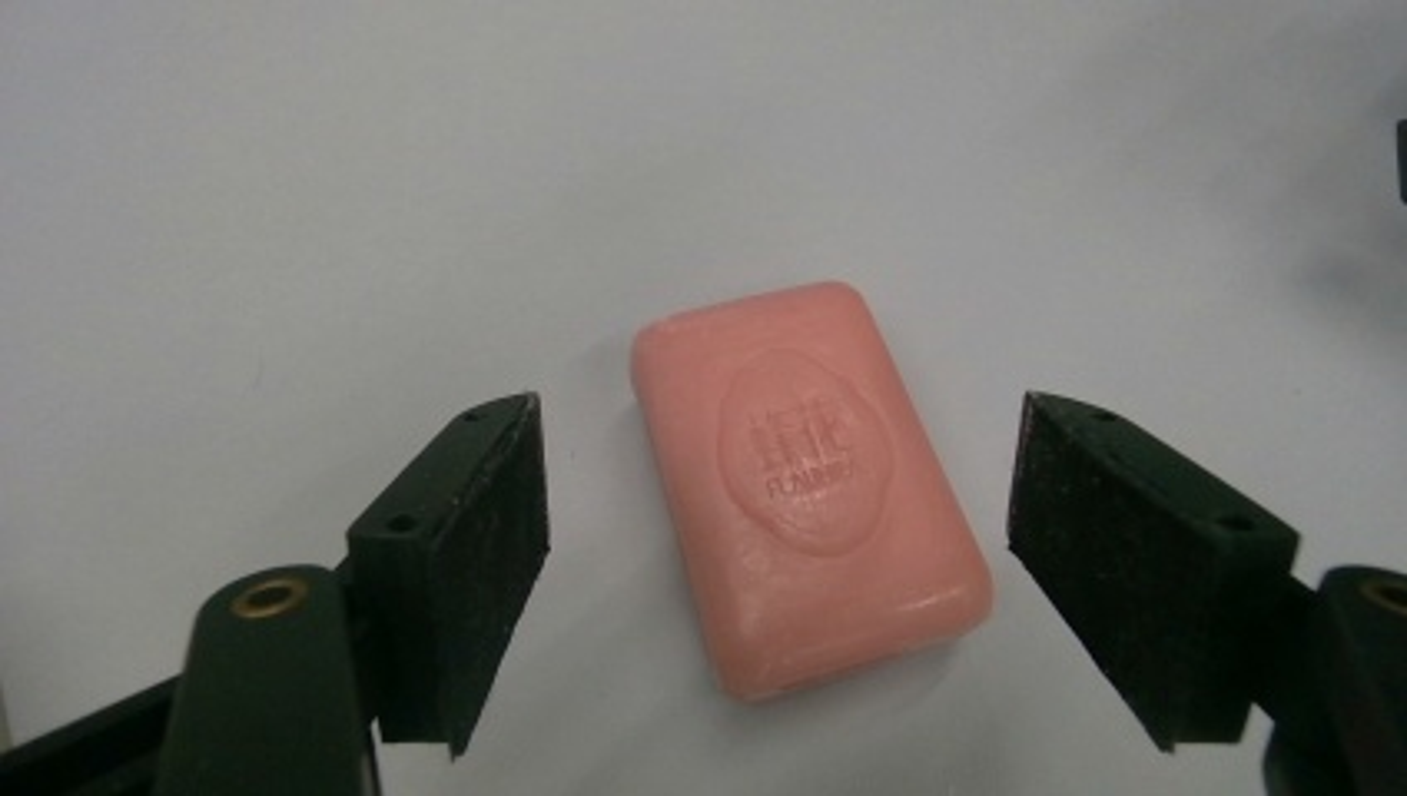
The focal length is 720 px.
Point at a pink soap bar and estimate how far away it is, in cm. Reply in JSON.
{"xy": [834, 555], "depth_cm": 12.7}
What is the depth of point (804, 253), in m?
0.192
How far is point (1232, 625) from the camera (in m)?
0.067
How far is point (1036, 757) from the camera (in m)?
0.137
